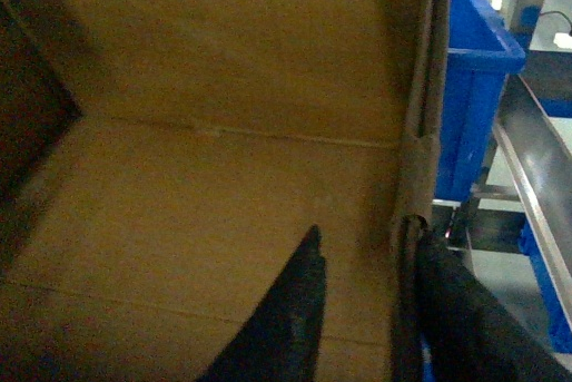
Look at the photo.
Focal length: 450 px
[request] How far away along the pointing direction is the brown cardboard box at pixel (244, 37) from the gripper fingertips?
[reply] 8.4 in.
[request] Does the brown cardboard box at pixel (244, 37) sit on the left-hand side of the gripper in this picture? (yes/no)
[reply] Yes.
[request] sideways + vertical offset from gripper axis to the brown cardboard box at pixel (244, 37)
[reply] Left 2.6 in, down 0.8 in.
